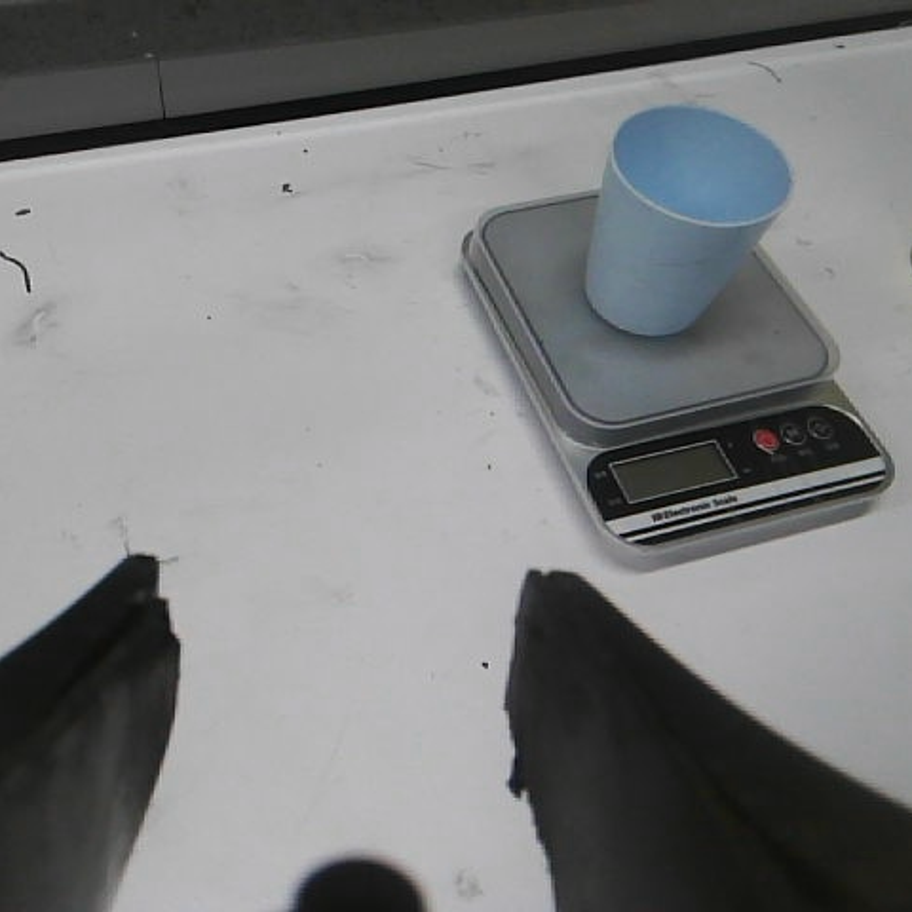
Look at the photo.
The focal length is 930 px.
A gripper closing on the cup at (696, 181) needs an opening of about 2.8 inches.
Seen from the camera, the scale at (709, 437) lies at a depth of 16.8 inches.
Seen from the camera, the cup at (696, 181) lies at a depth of 16.8 inches.
